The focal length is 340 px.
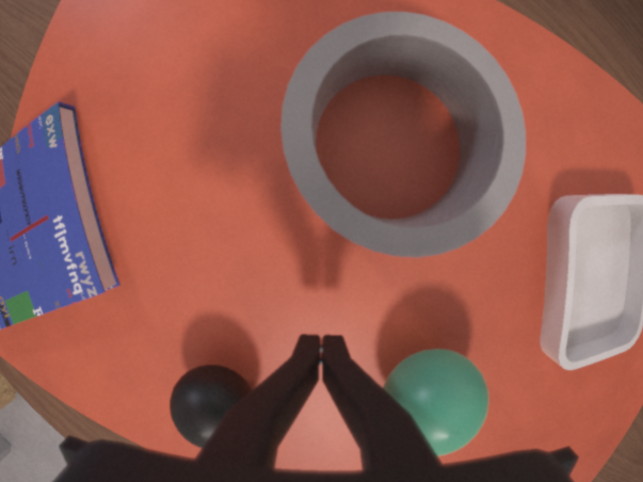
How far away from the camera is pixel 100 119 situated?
164mm

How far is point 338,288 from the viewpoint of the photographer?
17.5 cm

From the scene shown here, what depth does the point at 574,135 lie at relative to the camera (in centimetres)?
16.1

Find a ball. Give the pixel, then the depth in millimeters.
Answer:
[441,397], 130 millimeters

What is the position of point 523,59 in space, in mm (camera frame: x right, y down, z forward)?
(119, -108, 156)

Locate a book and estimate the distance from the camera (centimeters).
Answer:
(38, 225), 15.5 centimeters

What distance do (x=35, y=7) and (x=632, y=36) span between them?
47.0cm

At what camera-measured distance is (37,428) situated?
3.356 feet

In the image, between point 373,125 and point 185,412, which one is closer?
point 185,412

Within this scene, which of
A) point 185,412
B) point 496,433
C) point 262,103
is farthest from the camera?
point 496,433

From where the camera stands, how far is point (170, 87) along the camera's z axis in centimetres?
16.1

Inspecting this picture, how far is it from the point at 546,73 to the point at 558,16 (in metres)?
0.053

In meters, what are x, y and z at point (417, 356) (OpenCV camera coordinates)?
(0.047, 0.056, 0.154)

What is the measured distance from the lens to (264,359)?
7.12 inches

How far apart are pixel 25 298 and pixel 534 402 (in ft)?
1.163

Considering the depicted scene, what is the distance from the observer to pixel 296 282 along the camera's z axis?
17.5cm

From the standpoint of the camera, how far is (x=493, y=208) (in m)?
0.120

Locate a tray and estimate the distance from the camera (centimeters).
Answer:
(598, 276), 16.9 centimeters

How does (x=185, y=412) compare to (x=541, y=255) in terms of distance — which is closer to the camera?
(x=185, y=412)

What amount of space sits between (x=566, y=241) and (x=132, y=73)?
0.862 ft
